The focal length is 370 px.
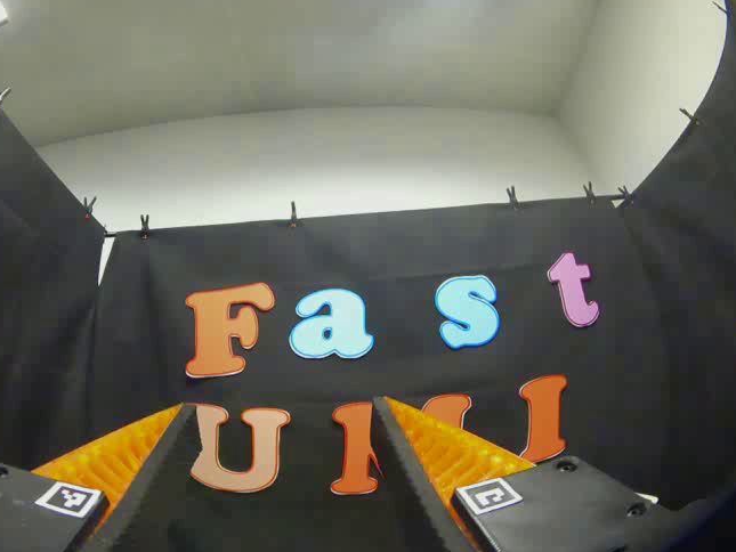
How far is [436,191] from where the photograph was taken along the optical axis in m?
1.728

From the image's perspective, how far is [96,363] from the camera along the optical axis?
29.32 inches

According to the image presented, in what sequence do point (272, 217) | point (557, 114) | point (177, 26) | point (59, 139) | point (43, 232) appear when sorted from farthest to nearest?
point (557, 114) > point (59, 139) > point (177, 26) > point (272, 217) > point (43, 232)

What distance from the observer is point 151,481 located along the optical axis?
0.255 ft

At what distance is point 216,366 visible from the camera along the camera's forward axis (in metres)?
0.819

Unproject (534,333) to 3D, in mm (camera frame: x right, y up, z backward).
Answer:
(453, -180, -886)

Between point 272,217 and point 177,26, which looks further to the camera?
point 177,26

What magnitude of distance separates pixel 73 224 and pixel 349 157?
4.525ft

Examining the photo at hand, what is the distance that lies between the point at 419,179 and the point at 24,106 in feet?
8.400

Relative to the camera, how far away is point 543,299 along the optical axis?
92.2 centimetres

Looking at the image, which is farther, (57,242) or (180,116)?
(180,116)

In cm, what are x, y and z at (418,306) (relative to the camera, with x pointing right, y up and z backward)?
(12.9, -8.7, -90.7)

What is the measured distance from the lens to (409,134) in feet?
6.238

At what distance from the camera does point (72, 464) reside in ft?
0.228

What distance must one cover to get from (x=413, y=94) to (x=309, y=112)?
668 mm

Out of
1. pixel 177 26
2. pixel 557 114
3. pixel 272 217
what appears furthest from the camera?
pixel 557 114

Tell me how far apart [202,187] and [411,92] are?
141.6cm

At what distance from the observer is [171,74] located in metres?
1.510

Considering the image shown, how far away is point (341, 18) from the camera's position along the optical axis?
4.687 ft

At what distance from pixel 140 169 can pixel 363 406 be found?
1.829 m

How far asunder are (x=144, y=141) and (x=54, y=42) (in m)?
0.969

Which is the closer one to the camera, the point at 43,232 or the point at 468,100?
the point at 43,232

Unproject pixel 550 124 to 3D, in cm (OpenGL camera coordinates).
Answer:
(135.7, 110.5, -209.7)
